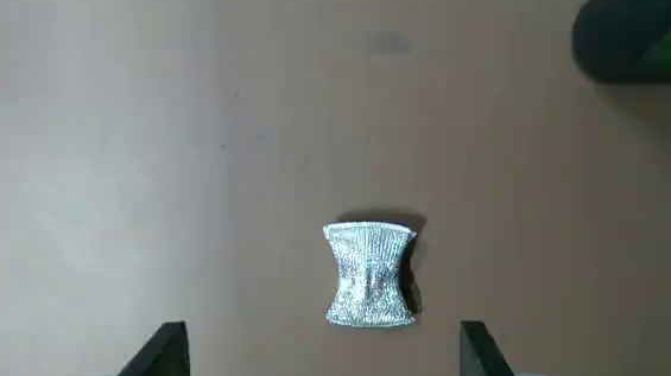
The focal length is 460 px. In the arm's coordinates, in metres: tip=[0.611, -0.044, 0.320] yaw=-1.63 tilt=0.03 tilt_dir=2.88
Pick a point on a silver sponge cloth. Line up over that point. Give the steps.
Silver sponge cloth: pixel (368, 247)
Spot straight below the gripper: (347, 174)
Error right in the picture: about 0.021 m
Error up in the picture: about -0.073 m
Picture right, in the arm's axes = (cos(yaw), sin(yaw)) = (cos(-1.63), sin(-1.63)) = (-0.059, -0.998)
Picture up, in the arm's axes = (-sin(yaw), cos(yaw)) = (0.998, -0.059)
Move = error right * picture right + error up * picture up = 0.021 * (-0.059, -0.998) + (-0.073) * (0.998, -0.059) = (-0.074, -0.017) m
Goal = tip + move = (0.611, -0.044) + (-0.074, -0.017) = (0.537, -0.061) m
Distance to move = sqrt((-0.074)^2 + (-0.017)^2) = 0.076 m
Lined up before moving (within 0.02 m)? 0.076 >= 0.02, so no
